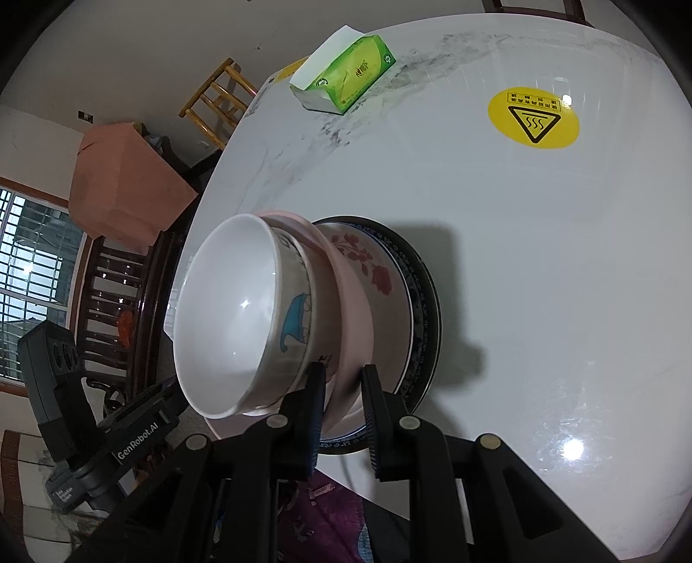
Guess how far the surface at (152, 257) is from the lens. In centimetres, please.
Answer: Approx. 181.0cm.
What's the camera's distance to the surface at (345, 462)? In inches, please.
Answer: Approx. 8.0in.
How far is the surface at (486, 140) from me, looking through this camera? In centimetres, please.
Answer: Approx. 18.5cm.
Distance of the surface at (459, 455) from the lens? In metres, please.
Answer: Approx. 0.066m.
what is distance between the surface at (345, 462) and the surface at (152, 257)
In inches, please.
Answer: Approx. 91.3in.
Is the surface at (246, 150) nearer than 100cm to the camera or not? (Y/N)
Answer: Y.
